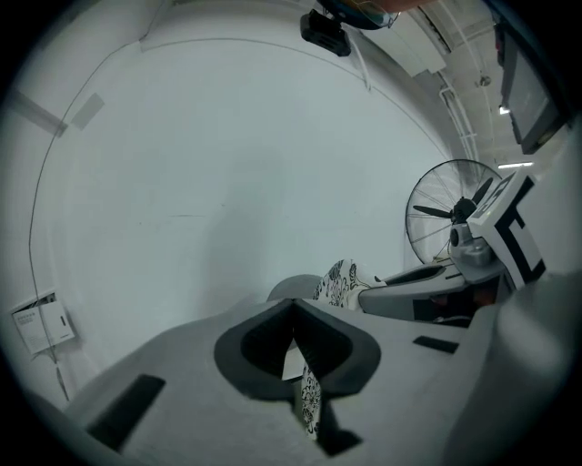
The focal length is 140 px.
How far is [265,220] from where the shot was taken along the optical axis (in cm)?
50.2

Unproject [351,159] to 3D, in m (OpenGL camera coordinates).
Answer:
(0.311, 0.375, -0.635)

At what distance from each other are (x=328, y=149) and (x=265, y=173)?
1.097 ft

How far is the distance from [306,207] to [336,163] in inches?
11.09

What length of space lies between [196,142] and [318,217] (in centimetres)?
57.4

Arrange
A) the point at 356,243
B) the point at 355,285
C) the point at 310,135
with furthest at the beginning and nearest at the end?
the point at 356,243
the point at 310,135
the point at 355,285

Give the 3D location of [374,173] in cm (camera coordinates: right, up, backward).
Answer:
(48.2, 34.2, -69.8)

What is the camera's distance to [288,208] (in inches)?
20.93

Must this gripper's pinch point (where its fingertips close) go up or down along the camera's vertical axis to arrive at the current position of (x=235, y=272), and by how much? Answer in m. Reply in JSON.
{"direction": "down", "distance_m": 0.097}

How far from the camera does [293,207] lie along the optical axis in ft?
1.765

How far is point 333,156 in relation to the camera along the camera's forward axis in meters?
0.596

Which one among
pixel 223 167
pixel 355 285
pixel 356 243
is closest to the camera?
pixel 355 285

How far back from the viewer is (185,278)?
1.341 ft

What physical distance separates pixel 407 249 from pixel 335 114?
1.039 metres

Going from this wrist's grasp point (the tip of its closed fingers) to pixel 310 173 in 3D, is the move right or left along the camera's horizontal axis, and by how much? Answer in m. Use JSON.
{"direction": "right", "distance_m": 0.072}

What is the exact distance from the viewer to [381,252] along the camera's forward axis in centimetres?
73.3

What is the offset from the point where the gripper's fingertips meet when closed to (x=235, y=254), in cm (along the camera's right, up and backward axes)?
(-21.2, -2.9, -35.9)

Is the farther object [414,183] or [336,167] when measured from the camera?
[414,183]

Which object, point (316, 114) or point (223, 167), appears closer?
point (223, 167)

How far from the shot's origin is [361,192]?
26.05 inches

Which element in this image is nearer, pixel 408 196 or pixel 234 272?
pixel 234 272

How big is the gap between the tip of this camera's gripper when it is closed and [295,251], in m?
0.437

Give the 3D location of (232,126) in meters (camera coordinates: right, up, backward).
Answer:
(-0.234, 0.413, -0.439)

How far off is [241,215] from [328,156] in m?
0.476

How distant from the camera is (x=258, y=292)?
498 millimetres

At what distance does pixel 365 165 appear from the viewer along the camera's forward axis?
2.201 feet

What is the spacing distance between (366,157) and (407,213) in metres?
0.525
